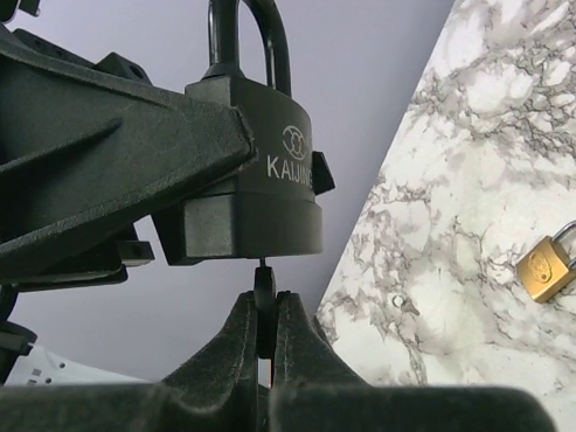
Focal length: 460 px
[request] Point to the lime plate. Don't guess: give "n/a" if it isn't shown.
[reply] n/a
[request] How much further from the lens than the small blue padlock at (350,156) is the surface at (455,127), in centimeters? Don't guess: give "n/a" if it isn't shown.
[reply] n/a
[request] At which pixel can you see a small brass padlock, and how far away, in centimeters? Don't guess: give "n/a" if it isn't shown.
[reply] (554,262), 29.1 cm
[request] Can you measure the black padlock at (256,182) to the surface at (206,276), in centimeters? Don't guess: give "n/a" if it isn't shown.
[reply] approx. 62.8 cm
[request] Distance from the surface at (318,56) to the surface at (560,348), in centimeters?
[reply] approx. 53.4 cm
